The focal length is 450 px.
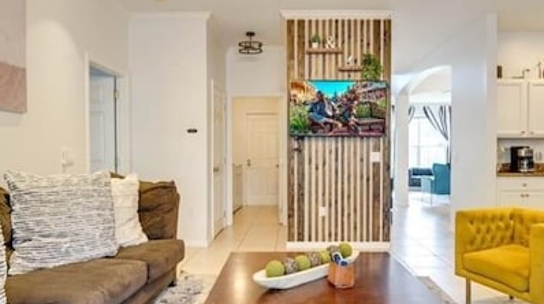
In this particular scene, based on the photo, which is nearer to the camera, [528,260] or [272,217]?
[528,260]

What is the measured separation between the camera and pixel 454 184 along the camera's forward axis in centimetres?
621

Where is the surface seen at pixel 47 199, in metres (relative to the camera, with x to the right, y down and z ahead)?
(-1.33, 0.28, 2.72)

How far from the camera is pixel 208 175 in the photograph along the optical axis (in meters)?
5.40

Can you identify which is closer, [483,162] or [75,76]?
[75,76]

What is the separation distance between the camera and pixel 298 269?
7.32ft

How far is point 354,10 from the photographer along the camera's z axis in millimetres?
5038

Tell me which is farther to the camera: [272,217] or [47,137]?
[272,217]

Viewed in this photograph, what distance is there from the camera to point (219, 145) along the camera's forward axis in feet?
21.3

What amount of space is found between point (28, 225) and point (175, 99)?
9.47 feet

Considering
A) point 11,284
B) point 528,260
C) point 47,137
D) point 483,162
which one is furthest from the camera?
point 483,162

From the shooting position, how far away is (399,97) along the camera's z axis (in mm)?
9957

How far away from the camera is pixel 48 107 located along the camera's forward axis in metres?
3.60

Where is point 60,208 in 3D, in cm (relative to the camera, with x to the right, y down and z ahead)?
(-126, 34, 274)

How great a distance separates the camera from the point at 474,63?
18.3 ft

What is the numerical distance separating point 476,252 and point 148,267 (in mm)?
2266

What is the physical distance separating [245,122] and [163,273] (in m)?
6.79

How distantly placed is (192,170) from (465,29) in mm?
3933

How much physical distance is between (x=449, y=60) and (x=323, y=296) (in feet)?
18.1

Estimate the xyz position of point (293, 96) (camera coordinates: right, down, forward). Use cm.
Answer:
(25, -63, 513)

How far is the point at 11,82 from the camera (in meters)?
3.04

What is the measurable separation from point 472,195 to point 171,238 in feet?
12.7

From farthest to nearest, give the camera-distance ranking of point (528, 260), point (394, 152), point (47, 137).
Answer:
point (394, 152), point (47, 137), point (528, 260)
